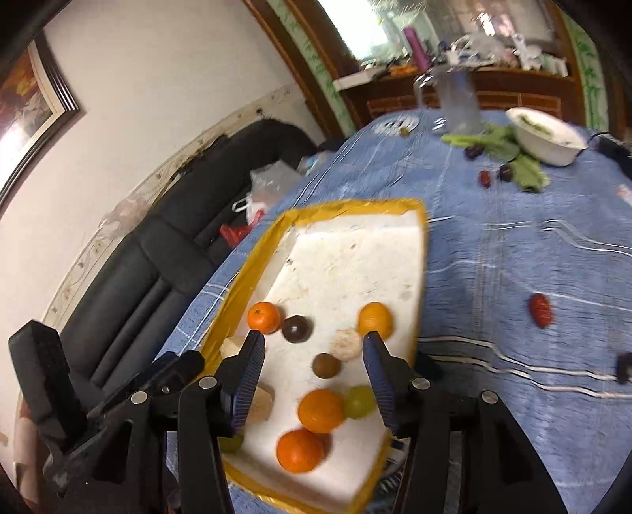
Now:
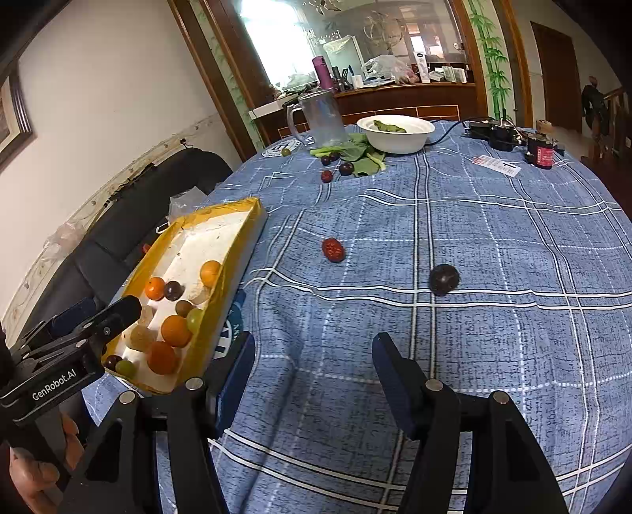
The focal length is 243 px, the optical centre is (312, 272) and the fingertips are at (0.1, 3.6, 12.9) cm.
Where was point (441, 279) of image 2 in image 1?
out of view
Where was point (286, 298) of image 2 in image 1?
[512, 392]
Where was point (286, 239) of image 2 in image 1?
[493, 287]
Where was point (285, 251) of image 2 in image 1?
[494, 310]
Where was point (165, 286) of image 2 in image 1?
[283, 320]
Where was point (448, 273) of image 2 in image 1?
out of view
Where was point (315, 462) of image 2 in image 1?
out of view
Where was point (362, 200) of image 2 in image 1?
[553, 235]
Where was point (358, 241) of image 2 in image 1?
[559, 298]
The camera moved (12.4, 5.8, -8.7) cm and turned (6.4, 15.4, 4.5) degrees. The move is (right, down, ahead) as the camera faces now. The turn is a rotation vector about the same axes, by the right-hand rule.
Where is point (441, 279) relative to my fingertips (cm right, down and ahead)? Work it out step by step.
In image 1: out of view, so can't triangulate
Estimated depth ≈ 17.4 cm
Right of the camera ≈ 10.4 cm
Down from the camera ≈ 0.5 cm
From the fingertips = (right, down, depth) - fingertips = (10.4, 0.5, 17.4) - (0.1, 3.6, 12.9) = (10.3, -3.1, 4.5) cm
Would the fingertips close on that exact spot? no
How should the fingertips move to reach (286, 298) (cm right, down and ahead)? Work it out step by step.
In image 1: (512, 392)
Lens distortion: too large to triangulate
Estimated depth ≈ 21.3 cm
Right of the camera = (x - centre x) × depth / focal length = (286 - 312) × 21.3 / 243 = -2.3 cm
Down from the camera = (y - centre y) × depth / focal length = (298 - 272) × 21.3 / 243 = 2.3 cm
From the fingertips = (right, down, depth) - fingertips = (-2.3, 2.3, 21.3) - (0.1, 3.6, 12.9) = (-2.4, -1.3, 8.4) cm
Would the fingertips close on that exact spot? no
